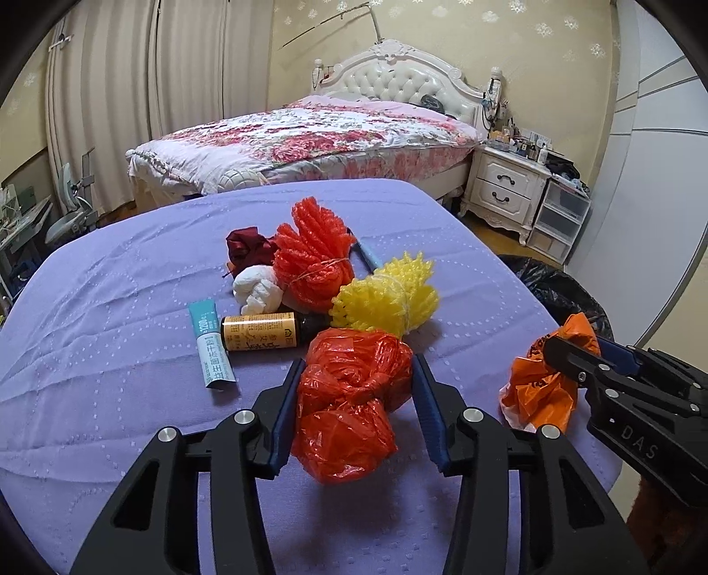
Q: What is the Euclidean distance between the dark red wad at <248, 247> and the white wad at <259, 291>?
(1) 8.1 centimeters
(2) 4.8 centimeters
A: 2
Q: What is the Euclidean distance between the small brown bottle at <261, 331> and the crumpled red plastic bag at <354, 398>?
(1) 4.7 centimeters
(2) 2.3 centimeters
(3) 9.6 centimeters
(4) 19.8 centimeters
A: 3
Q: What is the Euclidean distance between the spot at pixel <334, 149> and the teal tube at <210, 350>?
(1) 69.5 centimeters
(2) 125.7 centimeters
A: 1
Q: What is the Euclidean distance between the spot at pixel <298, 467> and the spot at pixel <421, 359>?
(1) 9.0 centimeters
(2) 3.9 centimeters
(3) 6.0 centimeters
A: 1
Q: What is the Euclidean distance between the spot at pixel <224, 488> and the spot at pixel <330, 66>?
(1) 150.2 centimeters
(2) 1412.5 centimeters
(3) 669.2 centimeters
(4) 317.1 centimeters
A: 4
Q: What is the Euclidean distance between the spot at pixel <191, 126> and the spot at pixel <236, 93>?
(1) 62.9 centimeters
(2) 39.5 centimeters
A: 1
